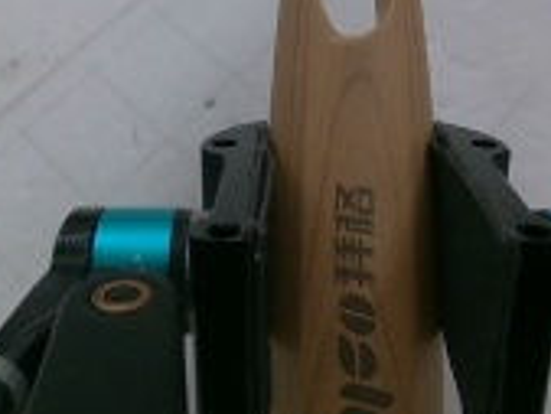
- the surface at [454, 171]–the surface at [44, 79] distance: 104 mm.
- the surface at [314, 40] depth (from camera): 85 mm.
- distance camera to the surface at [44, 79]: 154 mm.
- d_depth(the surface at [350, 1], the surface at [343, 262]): 76 mm.
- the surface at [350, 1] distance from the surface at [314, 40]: 81 mm.
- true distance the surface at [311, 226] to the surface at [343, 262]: 6 mm.
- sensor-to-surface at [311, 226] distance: 84 mm.
